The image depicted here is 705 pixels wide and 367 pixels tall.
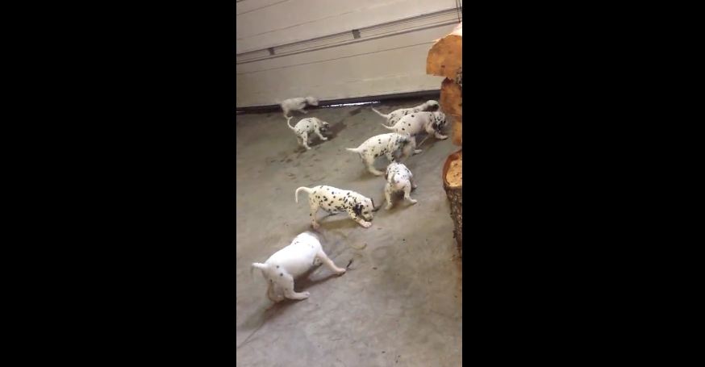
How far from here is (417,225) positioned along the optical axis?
285 cm

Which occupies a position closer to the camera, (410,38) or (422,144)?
(422,144)

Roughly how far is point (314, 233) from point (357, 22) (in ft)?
9.41

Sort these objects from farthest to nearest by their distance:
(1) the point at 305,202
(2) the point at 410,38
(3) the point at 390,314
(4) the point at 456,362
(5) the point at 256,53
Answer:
(5) the point at 256,53 → (2) the point at 410,38 → (1) the point at 305,202 → (3) the point at 390,314 → (4) the point at 456,362

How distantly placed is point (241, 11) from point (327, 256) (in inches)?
166

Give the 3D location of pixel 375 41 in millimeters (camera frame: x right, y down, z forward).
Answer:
(255, -1575, 5133)

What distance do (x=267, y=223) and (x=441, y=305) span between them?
5.69ft

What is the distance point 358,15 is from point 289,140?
1559 millimetres

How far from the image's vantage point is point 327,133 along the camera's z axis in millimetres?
5047

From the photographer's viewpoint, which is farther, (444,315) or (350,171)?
(350,171)

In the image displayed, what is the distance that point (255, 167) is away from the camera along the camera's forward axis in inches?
186

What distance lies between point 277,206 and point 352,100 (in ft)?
7.87

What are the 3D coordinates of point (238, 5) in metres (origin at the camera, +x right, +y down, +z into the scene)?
(-1.45, -2.27, 5.89)

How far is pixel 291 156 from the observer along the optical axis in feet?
15.5

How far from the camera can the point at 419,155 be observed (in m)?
3.92

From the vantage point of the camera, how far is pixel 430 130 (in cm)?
404

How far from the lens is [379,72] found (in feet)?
17.5

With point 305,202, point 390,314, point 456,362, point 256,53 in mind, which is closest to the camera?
point 456,362

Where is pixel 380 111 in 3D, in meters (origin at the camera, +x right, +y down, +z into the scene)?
(0.31, -0.81, 5.20)

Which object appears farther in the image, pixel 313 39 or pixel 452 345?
pixel 313 39

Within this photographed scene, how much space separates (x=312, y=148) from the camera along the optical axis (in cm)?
480

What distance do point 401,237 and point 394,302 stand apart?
61 centimetres

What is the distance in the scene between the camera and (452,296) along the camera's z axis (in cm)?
216
